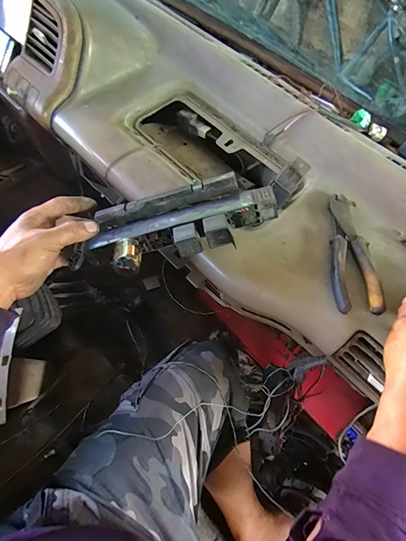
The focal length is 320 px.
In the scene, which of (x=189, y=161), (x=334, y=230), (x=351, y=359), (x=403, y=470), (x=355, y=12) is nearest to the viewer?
(x=403, y=470)

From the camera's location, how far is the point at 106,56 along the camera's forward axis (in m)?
0.518

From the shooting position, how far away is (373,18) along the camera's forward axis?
154.6 centimetres

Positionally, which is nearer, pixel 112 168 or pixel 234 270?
pixel 234 270

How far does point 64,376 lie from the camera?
601 millimetres

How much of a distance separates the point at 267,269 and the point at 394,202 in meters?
0.196

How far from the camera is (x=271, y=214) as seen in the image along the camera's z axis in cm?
41.2

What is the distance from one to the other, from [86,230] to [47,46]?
0.369 m

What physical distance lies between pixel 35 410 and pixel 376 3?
80.53 inches

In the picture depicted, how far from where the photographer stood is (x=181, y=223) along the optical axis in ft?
1.303

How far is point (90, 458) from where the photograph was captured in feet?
1.484

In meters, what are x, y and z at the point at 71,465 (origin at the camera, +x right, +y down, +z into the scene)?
(-0.190, 0.282, 0.461)

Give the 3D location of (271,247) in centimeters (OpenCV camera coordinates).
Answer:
(8.8, -2.9, 41.6)

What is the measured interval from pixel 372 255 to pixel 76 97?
19.66 inches

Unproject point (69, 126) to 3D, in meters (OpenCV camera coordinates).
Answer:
(-0.209, -0.225, 0.521)

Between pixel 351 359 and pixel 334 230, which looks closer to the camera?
pixel 351 359

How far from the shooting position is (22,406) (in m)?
0.529

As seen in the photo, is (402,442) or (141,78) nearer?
(402,442)

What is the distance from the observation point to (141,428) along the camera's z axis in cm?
48.0

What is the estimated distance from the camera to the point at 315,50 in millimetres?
1773

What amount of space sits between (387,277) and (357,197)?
0.124 m

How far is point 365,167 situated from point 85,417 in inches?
23.53

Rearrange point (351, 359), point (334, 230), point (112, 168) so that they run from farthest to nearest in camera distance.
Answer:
point (112, 168), point (334, 230), point (351, 359)
